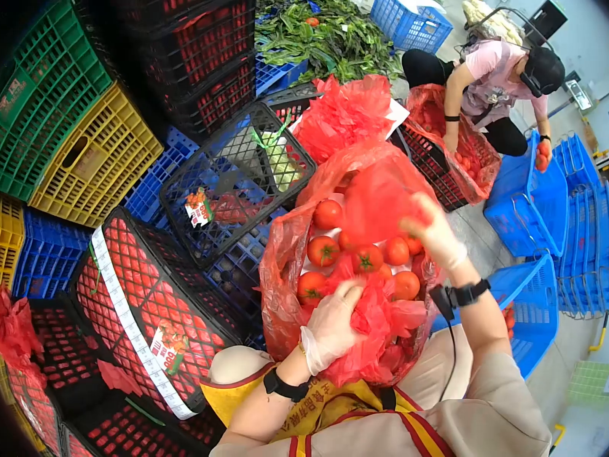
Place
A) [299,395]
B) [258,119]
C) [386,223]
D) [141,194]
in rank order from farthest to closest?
1. [141,194]
2. [258,119]
3. [386,223]
4. [299,395]

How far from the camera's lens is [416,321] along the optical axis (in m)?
0.293

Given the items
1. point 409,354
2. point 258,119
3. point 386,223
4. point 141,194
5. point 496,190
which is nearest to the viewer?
point 386,223

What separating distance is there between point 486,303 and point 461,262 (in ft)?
0.284

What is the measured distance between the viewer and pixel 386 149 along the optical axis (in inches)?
15.23

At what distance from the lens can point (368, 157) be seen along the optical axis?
0.381 meters

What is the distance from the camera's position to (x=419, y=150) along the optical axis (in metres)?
0.875

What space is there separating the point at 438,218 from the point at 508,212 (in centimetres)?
90.6

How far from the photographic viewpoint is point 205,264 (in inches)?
27.92

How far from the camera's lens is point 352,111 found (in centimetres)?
74.0

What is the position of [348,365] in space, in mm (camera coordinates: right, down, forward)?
(56, 183, 271)

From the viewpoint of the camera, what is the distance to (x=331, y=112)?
0.730 m

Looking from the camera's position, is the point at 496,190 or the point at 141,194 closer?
the point at 141,194

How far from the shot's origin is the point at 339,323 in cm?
29.9

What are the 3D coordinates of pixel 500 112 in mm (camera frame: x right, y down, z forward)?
(978, -606, 760)

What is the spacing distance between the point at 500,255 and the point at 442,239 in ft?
3.571

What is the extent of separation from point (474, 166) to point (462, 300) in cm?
95.7

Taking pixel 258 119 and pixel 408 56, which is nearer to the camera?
pixel 258 119

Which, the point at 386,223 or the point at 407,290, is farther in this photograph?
the point at 407,290

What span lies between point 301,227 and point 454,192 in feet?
2.580

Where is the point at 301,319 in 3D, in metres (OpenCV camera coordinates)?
(-0.006, 0.166, 0.408)

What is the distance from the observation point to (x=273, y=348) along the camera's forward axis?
0.426 meters

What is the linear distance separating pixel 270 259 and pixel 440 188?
86.9 centimetres
